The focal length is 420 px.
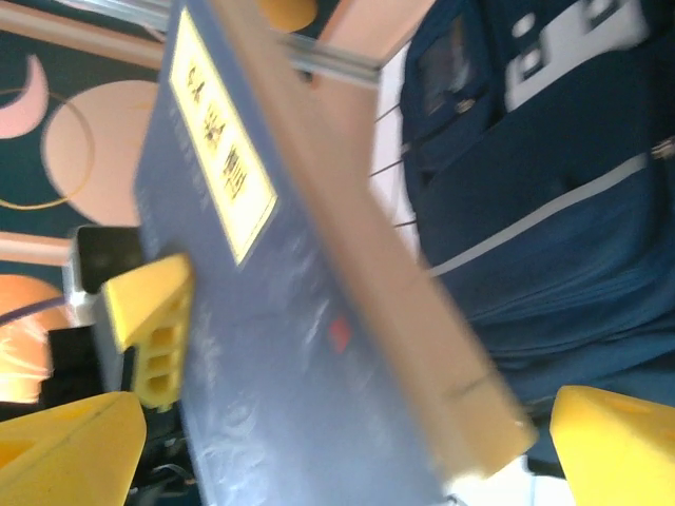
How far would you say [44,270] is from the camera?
640 mm

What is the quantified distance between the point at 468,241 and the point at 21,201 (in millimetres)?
661

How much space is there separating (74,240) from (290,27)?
640 millimetres

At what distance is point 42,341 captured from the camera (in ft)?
2.031

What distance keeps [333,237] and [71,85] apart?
756 mm

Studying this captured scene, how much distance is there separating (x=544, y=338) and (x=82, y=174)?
2.283 feet

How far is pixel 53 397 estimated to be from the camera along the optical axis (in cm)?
18.3

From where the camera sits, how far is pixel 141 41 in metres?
0.694

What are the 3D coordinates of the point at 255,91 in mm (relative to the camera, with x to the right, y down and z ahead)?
(-23, -47, 117)

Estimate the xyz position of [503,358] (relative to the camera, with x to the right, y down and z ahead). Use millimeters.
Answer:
(125, 76, 312)

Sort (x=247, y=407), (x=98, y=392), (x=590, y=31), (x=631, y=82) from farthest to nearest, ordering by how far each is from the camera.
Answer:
(x=590, y=31) → (x=631, y=82) → (x=98, y=392) → (x=247, y=407)

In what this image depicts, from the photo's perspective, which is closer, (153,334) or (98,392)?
(153,334)

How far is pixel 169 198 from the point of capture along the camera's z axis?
180 mm

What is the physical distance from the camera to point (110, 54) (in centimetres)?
67.9

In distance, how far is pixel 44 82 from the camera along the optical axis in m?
0.647

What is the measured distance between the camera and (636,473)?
0.067 meters

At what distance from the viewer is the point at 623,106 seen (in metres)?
0.241

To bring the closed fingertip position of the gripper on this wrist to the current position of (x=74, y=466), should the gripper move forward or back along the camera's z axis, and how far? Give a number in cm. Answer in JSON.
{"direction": "back", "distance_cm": 2.2}

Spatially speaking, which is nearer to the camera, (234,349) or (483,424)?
(483,424)

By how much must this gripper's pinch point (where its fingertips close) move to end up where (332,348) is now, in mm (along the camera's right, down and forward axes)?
(-3, -13, 3)

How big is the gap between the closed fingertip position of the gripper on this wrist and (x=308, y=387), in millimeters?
15

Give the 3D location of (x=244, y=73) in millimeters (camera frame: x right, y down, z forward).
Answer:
(-27, -53, 120)

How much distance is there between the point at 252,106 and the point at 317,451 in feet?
0.308

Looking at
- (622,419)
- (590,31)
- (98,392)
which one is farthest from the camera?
(590,31)

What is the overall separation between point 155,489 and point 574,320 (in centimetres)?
26.5

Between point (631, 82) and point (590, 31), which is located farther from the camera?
point (590, 31)

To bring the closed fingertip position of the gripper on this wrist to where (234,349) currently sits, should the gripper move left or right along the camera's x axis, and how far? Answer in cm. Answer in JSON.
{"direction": "left", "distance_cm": 3.6}
